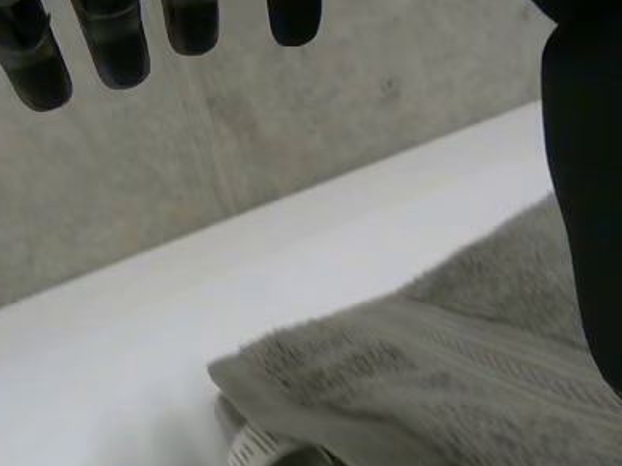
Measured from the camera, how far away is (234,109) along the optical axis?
644 mm

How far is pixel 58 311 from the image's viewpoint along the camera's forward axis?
21.02 inches

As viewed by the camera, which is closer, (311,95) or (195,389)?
(195,389)

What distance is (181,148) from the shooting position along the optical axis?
63.0 cm

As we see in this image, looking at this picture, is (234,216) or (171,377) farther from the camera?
(234,216)

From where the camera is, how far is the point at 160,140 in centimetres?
62.1

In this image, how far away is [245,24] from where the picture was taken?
63.3 centimetres

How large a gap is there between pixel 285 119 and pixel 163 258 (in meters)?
0.195

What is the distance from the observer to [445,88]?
735mm

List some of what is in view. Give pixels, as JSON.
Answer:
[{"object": "folded grey towel", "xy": [477, 407]}]

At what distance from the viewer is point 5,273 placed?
58.7 cm

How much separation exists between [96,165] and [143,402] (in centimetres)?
32.6

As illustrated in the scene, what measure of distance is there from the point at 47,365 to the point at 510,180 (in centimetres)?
39.5

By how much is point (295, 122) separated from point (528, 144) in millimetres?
239

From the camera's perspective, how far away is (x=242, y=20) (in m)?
0.631

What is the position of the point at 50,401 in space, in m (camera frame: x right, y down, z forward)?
(-0.155, 0.100, 0.368)

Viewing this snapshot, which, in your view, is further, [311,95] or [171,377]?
[311,95]

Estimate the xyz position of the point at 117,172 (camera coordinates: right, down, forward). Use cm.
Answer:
(-18.6, -5.8, 61.1)
